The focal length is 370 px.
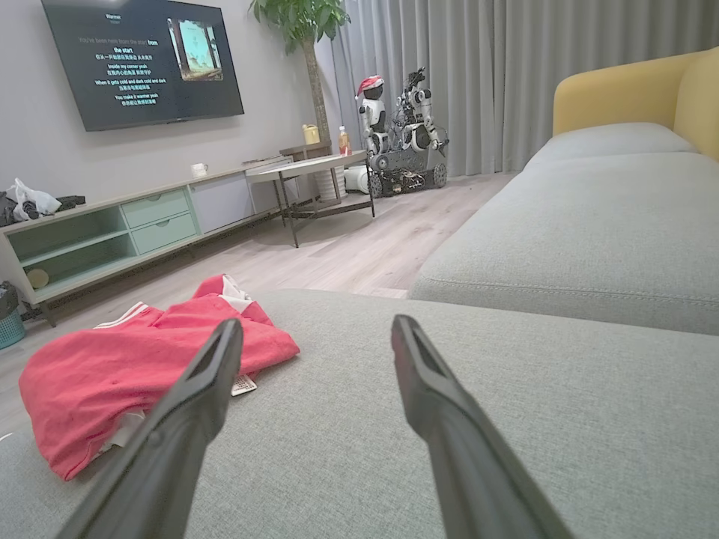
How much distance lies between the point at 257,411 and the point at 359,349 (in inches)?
4.77

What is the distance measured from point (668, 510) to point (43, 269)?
2.391m

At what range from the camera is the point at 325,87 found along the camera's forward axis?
377.9 centimetres

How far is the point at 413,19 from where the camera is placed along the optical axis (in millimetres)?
3490

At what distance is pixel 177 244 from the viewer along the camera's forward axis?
7.023 feet

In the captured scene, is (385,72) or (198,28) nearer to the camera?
(198,28)

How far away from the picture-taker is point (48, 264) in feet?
5.783

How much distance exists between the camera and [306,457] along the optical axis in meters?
0.249

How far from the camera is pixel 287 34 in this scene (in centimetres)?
323.0

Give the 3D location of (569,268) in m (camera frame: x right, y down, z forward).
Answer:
(0.297, 0.000, 0.565)

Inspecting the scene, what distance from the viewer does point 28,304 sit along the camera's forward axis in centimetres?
163.3

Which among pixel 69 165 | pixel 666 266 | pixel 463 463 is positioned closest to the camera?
pixel 463 463

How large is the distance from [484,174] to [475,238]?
10.405ft

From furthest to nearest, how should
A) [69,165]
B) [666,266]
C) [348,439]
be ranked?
[69,165] → [666,266] → [348,439]

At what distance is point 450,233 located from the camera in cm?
204.1

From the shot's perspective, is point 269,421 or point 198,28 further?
point 198,28

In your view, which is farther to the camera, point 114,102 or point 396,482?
point 114,102

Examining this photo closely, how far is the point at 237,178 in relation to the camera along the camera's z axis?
2.494 m

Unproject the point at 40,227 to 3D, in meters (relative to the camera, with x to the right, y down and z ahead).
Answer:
(-1.586, -0.216, 1.655)

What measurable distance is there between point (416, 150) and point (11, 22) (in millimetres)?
2807

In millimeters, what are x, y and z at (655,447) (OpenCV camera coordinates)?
(173, 104, 223)

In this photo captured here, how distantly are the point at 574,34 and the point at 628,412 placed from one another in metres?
3.607

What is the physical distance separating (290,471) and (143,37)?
9.149 feet
